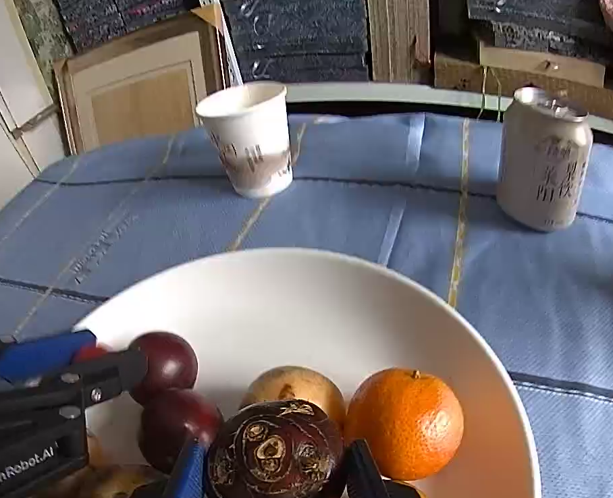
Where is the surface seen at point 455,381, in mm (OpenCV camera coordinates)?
(67, 56, 169)

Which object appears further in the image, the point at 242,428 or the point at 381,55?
the point at 381,55

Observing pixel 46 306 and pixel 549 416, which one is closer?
pixel 549 416

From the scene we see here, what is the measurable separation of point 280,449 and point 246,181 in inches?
10.54

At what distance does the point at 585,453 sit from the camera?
151 mm

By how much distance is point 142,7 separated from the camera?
1131 millimetres

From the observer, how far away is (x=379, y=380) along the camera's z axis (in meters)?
0.148

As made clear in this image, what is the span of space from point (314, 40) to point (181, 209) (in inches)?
36.31

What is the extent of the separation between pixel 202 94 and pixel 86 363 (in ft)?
3.640

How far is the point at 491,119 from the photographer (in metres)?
1.013

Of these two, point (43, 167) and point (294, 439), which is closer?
point (294, 439)

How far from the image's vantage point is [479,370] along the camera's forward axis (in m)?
0.163

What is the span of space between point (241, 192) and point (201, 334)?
6.35 inches

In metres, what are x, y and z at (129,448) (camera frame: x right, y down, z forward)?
(-0.091, 0.098, 0.179)

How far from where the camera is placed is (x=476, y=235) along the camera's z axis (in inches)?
10.90

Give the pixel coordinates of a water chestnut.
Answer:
[269,480]

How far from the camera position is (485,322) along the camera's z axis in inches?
8.61

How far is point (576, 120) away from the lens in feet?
0.720
